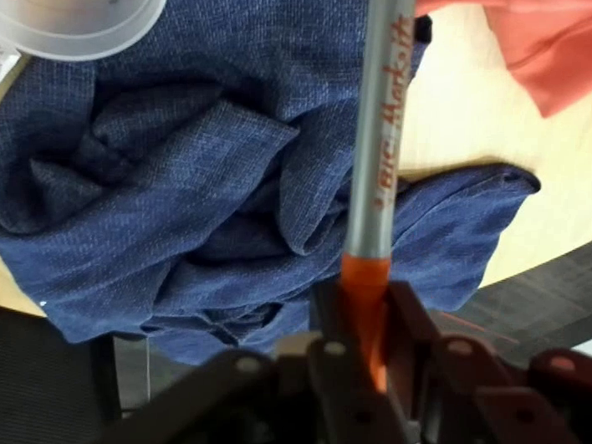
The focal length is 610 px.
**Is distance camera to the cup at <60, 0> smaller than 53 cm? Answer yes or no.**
Yes.

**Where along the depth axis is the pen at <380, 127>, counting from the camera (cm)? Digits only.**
14.6

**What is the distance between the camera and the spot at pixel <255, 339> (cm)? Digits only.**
70.8

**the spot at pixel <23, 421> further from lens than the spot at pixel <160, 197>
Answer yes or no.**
Yes.

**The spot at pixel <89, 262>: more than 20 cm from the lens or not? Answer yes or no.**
Yes.

